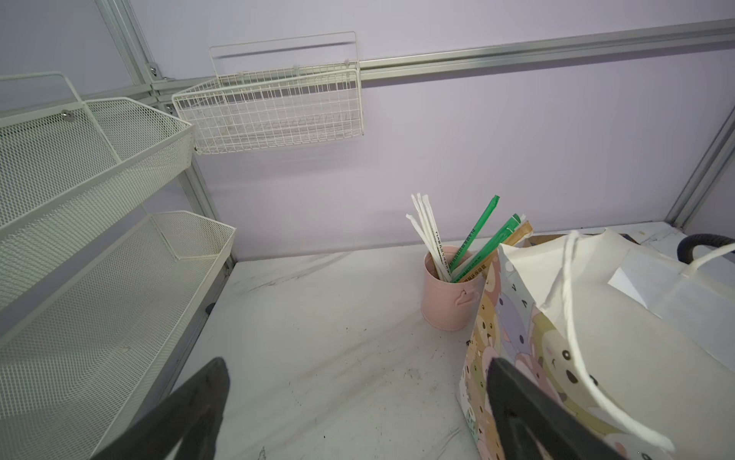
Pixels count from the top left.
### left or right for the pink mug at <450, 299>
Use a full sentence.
To bring the tool in line with the pink mug at <450, 299>, nudge it right.

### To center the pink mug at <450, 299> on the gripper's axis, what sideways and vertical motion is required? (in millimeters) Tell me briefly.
You'd move 154mm right and 206mm down.

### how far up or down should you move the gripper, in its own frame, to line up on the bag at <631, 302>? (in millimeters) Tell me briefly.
Move 77mm down.

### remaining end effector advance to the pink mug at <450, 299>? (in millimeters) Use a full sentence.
Along the gripper's pointing direction, the pink mug at <450, 299> lies ahead of the fingertips by 270mm.

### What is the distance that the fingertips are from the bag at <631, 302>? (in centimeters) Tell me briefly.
The bag at <631, 302> lies roughly 29cm from the fingertips.

